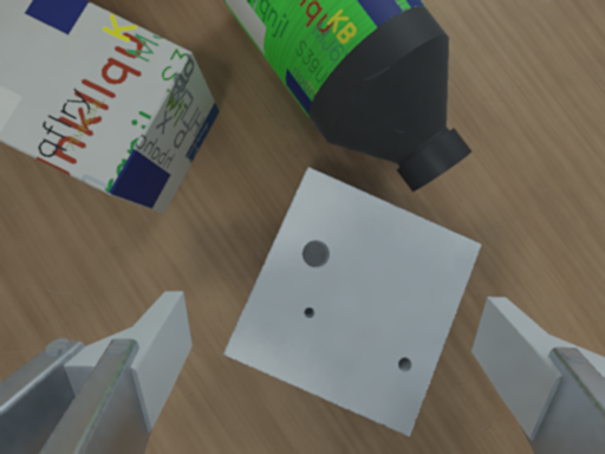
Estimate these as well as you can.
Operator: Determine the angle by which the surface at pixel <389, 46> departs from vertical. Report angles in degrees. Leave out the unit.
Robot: 79
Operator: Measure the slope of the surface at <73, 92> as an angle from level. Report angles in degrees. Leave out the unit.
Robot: 0
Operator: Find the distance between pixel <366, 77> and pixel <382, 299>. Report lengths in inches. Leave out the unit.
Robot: 3.5
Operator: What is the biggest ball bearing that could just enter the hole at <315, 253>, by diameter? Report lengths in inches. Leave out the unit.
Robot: 0.5
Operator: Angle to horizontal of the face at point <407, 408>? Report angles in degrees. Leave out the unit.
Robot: 0
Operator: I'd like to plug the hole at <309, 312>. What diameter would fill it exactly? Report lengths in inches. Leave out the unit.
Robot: 0.2
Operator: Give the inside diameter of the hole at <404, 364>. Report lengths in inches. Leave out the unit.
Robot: 0.2
